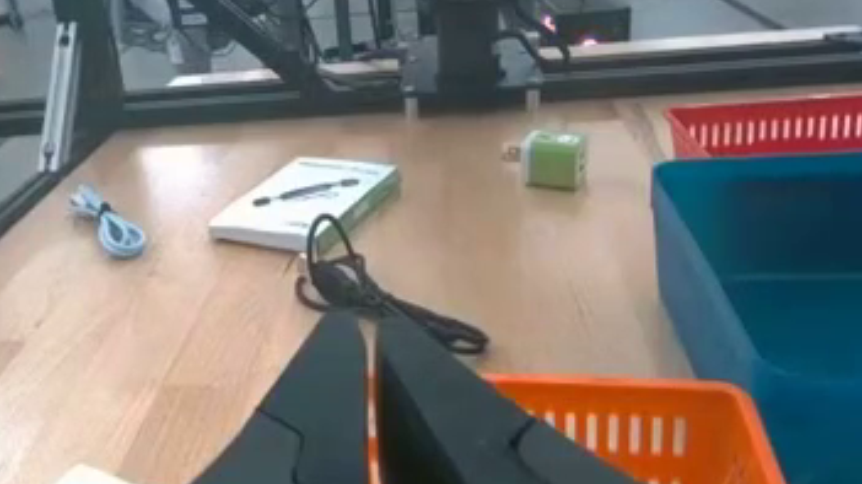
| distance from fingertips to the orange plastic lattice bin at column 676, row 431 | 19.5 centimeters |
